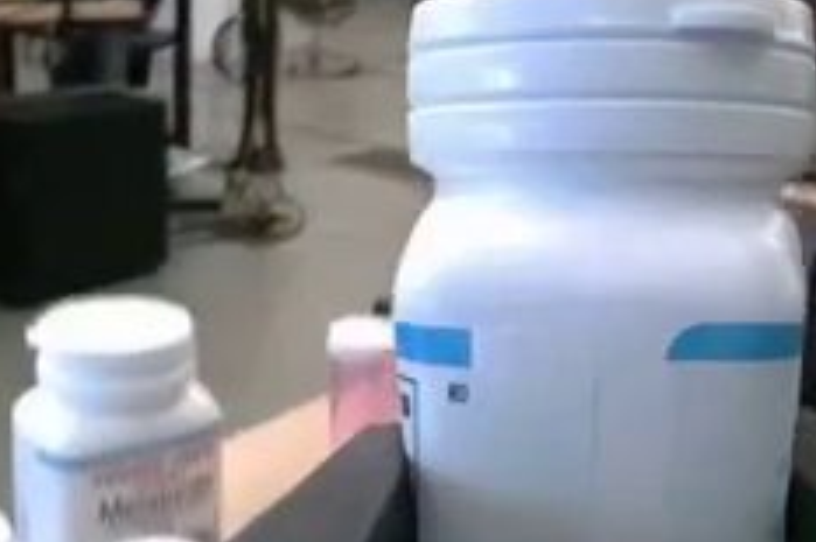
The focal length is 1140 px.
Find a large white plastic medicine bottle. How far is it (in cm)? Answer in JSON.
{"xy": [600, 291], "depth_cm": 8.7}
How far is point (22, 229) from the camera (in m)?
3.158
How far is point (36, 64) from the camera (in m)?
3.968
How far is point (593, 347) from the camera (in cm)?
8.7
